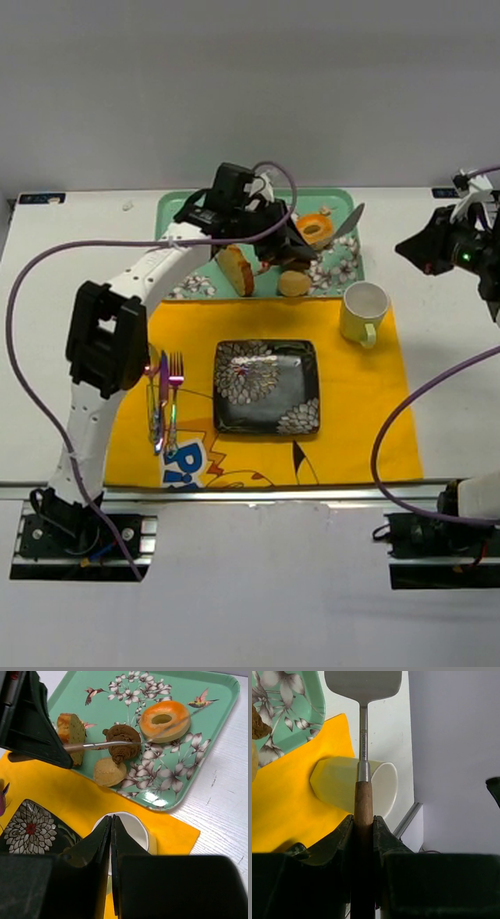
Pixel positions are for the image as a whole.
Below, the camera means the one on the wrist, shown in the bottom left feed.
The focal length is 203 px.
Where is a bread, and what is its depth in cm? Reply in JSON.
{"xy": [165, 720], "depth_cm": 39.6}
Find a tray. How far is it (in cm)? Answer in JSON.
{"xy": [213, 702], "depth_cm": 40.1}
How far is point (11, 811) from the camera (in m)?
0.493
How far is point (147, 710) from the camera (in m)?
0.401
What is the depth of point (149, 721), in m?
0.393
